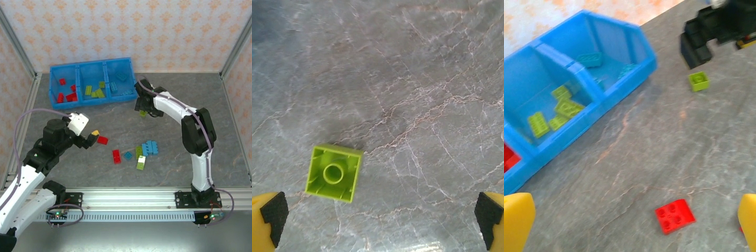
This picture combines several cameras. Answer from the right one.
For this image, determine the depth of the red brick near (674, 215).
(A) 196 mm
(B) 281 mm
(B) 281 mm

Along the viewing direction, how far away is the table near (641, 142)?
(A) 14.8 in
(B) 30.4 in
(A) 14.8 in

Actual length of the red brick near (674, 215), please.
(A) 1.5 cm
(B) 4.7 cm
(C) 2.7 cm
(B) 4.7 cm

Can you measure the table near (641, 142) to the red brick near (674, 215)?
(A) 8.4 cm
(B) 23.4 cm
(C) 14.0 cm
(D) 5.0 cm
(C) 14.0 cm

